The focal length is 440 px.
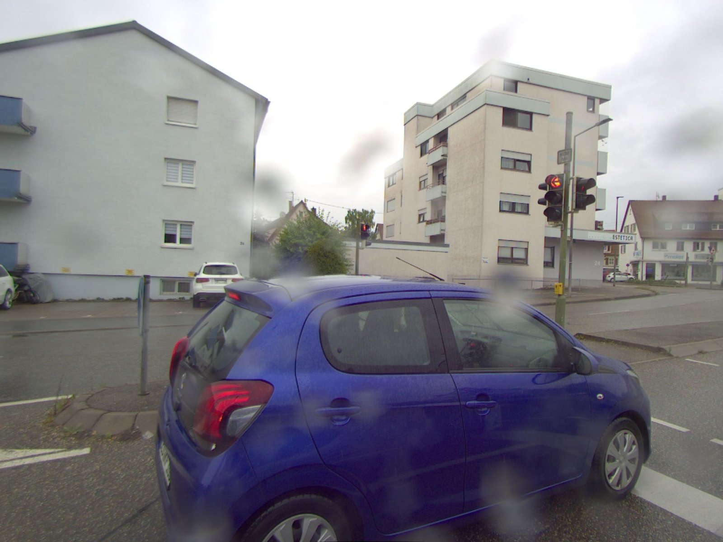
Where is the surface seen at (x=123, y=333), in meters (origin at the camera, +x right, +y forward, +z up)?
(-10.20, 19.31, -2.55)

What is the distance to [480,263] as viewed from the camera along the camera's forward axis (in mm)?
29137

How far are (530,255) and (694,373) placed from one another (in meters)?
24.9

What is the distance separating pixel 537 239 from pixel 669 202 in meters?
54.6

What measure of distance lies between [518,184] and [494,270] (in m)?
5.86

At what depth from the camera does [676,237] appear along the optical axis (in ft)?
216

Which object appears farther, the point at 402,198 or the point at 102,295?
the point at 402,198

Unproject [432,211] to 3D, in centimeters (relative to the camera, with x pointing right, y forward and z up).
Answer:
(586, 3633, 472)

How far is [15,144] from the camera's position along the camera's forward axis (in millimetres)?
18059

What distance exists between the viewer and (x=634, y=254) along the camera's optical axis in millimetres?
68417

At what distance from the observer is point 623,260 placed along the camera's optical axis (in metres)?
63.5

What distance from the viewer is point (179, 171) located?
20211 millimetres

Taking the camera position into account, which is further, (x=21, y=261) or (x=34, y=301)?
(x=21, y=261)

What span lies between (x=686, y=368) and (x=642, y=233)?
233ft

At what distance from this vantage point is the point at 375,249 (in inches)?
781

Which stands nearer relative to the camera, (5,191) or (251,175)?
(5,191)

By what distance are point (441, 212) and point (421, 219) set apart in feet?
11.7

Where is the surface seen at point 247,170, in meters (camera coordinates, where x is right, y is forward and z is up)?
(-5.29, 20.89, 4.50)

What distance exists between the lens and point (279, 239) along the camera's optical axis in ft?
61.1

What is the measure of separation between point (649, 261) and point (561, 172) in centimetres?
7156

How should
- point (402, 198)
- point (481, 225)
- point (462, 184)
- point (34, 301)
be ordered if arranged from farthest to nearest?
point (402, 198)
point (462, 184)
point (481, 225)
point (34, 301)

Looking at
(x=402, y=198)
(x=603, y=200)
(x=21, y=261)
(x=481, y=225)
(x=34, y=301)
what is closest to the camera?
(x=34, y=301)

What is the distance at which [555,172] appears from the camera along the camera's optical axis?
25.5ft
